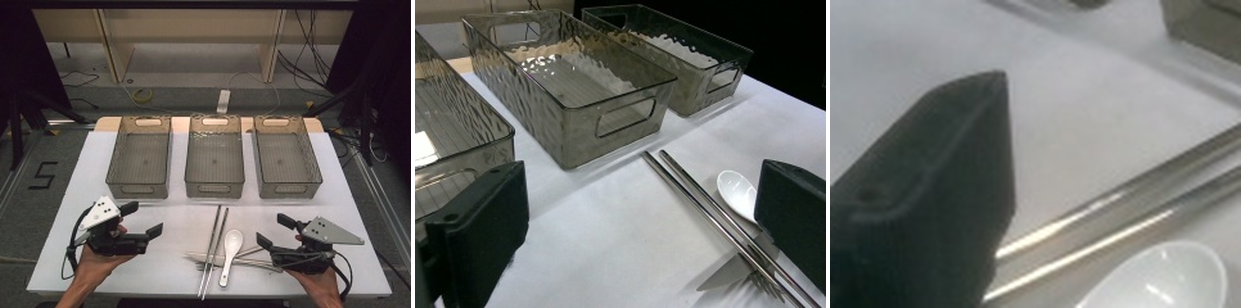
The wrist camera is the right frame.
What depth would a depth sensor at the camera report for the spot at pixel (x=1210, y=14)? 31.1cm or so.
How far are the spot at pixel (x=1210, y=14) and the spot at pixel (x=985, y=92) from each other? approx 23.9cm
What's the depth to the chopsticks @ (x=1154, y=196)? Its depth is about 27.2cm.
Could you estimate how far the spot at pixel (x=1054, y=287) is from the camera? 25.4cm from the camera.
